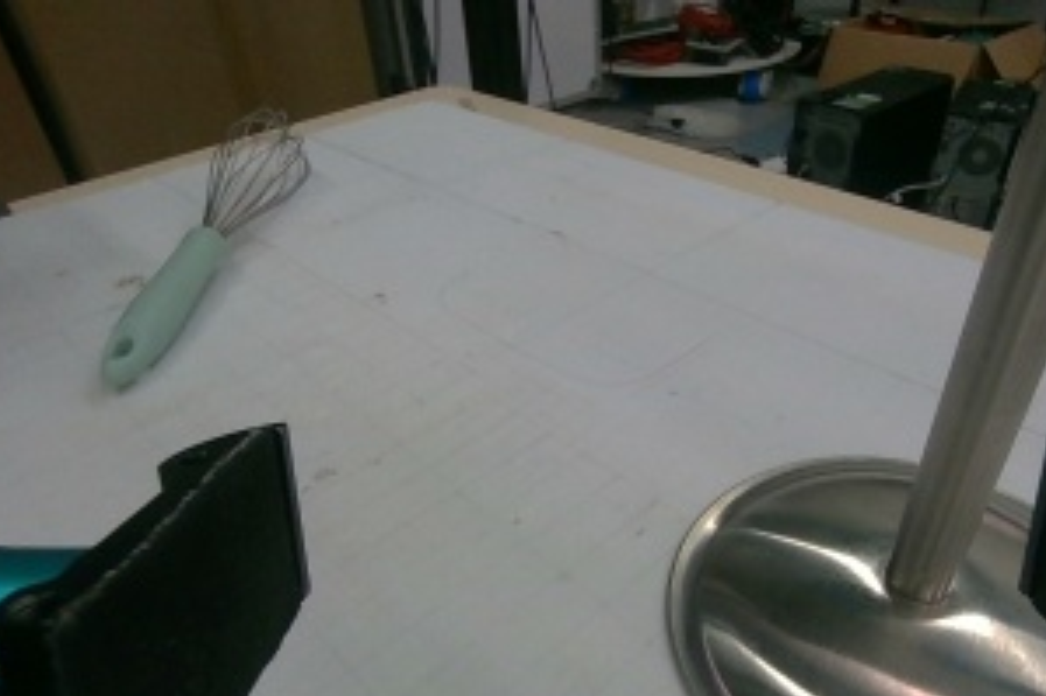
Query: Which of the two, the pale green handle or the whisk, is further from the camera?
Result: whisk
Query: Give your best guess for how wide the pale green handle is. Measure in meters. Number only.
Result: 0.026
